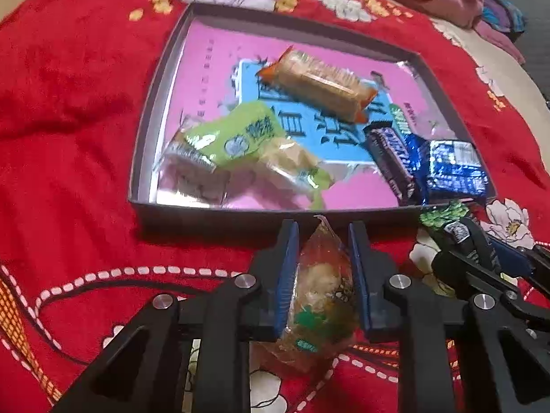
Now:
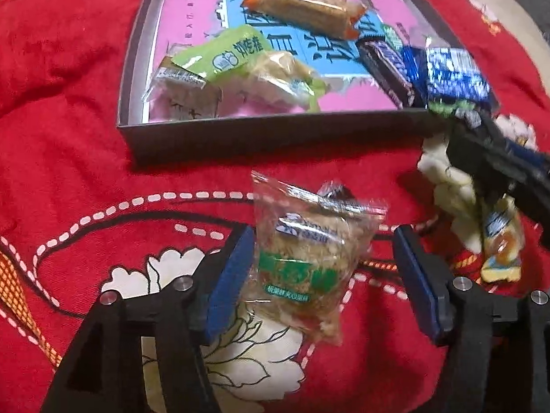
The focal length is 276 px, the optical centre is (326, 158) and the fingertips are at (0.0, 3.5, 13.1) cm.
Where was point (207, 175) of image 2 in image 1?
[211, 255]
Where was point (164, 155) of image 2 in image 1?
[170, 229]
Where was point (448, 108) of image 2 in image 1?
[439, 219]
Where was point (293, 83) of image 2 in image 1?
[299, 175]
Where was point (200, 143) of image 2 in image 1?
[207, 224]
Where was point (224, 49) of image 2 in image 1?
[236, 132]
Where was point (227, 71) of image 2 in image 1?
[237, 157]
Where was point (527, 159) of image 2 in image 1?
[511, 263]
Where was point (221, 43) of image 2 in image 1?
[233, 124]
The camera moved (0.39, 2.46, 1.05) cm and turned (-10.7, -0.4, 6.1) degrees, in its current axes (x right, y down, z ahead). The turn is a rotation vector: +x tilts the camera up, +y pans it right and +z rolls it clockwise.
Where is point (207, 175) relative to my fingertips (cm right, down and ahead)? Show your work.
Same point in image 1: (211, 255)
Lens distortion: too large to triangulate
Depth by eye: about 13.6 cm
Right of the camera: about -6.3 cm
Down from the camera: about 0.9 cm
Offset = (right, down, depth) - fingertips = (-6.3, 0.9, 13.6) - (0.0, 3.5, 13.1) = (-6.3, -2.6, 0.5) cm
Between the fingers? no
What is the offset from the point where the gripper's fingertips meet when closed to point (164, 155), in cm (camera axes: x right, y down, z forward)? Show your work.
Same point in image 1: (170, 229)
Lens distortion: too large to triangulate
Depth by eye: about 13.0 cm
Right of the camera: about -8.7 cm
Down from the camera: about -0.1 cm
Offset = (right, down, depth) - fingertips = (-8.7, -0.1, 13.0) - (0.0, 3.5, 13.1) = (-8.7, -3.6, -0.1) cm
Between the fingers? no
